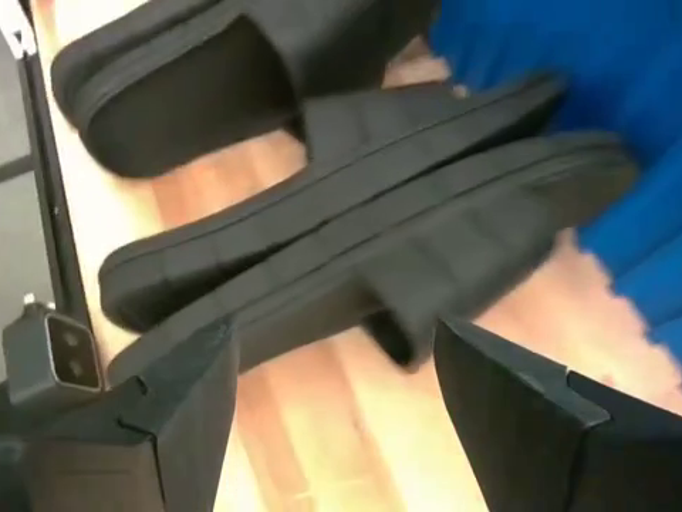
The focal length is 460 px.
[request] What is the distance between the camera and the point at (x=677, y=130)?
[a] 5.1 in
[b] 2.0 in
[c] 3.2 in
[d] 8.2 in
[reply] d
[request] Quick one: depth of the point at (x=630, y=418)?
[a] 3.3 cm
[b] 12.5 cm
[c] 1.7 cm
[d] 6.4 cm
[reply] d
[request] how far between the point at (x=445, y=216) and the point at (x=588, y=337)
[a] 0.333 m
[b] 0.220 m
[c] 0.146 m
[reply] c
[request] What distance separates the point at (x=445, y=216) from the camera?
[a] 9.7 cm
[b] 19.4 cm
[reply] b
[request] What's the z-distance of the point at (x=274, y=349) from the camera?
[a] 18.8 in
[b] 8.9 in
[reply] b
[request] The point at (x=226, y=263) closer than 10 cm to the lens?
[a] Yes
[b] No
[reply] b
